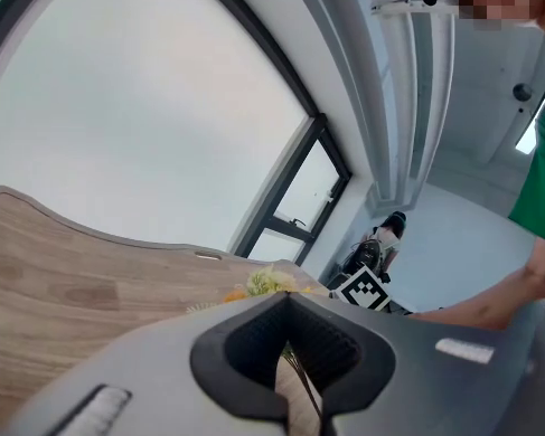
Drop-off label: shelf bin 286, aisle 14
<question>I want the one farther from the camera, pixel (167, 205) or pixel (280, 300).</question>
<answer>pixel (167, 205)</answer>
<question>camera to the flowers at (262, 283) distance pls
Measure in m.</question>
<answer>approximately 0.27 meters</answer>
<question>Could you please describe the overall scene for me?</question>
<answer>The camera looks past a grey and black gripper towards a wood-grain surface, with yellowish and orange flowers just beyond the gripper. Large dark-framed windows and white walls fill the background, and someone's arm and a bit of green clothing are visible at the right. A square black-and-white patterned marker can be seen near the gripper.</answer>
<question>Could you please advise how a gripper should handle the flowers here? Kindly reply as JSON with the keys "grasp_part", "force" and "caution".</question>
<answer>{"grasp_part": "stems", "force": "gentle", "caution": "avoid squeezing or brushing the petals"}</answer>
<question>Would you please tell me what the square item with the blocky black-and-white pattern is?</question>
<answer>A fiducial marker</answer>
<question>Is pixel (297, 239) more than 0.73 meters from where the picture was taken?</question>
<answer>yes</answer>
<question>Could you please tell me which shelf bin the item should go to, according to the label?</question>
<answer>Bin 286</answer>
